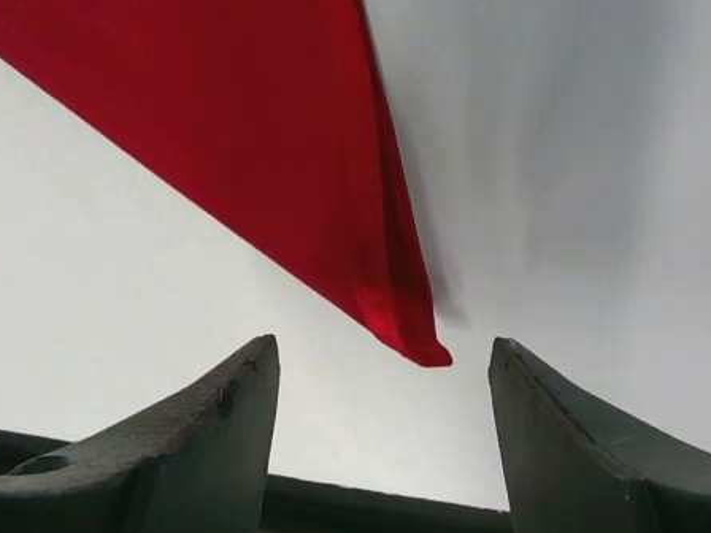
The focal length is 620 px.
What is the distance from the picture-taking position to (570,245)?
0.523 feet

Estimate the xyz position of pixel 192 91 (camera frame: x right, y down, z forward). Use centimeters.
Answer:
(-4.5, -4.9, 17.6)

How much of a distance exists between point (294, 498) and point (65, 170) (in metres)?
0.164

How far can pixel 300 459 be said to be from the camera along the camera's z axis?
255 millimetres

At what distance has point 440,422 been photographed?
21.3 centimetres

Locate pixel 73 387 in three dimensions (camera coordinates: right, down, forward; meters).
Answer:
(-0.130, 0.056, 0.292)

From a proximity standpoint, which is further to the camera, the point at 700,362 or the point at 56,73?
the point at 56,73

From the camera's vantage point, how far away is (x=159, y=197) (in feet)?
0.678

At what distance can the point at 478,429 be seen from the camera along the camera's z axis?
0.208 meters

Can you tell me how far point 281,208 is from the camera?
18.6cm

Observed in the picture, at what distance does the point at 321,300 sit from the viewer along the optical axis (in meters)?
0.204

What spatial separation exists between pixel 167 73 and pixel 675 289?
0.149 metres

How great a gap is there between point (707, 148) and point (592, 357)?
0.222ft

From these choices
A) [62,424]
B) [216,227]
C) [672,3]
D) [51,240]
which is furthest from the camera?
[62,424]

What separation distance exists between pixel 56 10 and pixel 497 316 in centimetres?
15.4

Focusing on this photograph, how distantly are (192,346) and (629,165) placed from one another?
170mm

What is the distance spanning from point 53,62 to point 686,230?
0.184 metres

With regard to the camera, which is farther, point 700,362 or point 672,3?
point 700,362

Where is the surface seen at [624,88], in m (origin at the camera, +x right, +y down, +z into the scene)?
(0.060, -0.040, 0.135)

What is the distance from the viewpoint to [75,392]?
0.294m

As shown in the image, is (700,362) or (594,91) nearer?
(594,91)

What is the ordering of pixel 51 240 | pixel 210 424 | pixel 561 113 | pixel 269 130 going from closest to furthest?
pixel 210 424, pixel 561 113, pixel 269 130, pixel 51 240

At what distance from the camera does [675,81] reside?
130mm
